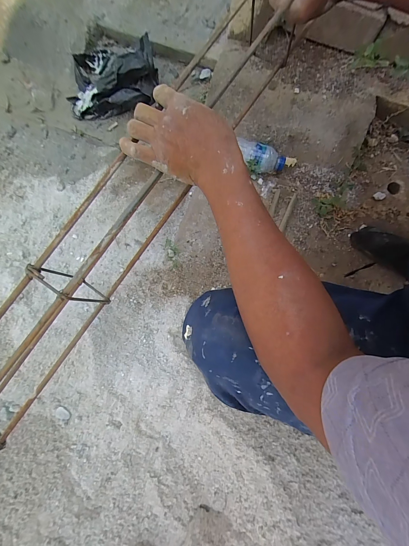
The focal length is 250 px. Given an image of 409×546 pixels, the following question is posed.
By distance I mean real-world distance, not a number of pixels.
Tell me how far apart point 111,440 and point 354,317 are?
498 millimetres

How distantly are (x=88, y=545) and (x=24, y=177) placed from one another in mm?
777

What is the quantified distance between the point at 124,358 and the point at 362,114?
29.85 inches

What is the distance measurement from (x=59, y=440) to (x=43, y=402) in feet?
0.28

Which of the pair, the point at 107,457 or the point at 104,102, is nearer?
the point at 107,457

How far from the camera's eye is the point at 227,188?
0.823 feet

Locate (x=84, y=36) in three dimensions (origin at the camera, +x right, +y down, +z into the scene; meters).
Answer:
(-0.308, -0.606, 0.649)

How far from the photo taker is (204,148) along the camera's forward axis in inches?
10.50

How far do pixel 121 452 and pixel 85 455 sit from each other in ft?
0.25

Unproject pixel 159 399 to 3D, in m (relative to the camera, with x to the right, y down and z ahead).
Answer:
(-0.088, 0.245, 0.491)

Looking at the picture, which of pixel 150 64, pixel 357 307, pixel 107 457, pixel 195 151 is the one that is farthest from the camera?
pixel 150 64

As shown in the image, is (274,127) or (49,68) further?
(49,68)

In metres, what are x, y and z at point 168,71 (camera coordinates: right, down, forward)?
(-0.098, -0.551, 0.693)

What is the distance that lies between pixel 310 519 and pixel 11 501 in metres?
0.52

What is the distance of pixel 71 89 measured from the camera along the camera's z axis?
0.69 m

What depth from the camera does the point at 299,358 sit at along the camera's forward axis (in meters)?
0.20

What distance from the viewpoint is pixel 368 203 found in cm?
61.3

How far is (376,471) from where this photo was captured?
0.13m

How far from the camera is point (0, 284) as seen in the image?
574mm

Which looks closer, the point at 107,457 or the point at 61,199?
the point at 107,457

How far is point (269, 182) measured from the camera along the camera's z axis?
632 mm

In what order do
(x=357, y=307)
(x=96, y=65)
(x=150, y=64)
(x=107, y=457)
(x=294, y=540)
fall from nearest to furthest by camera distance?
(x=357, y=307)
(x=294, y=540)
(x=107, y=457)
(x=150, y=64)
(x=96, y=65)

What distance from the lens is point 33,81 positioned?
2.286ft
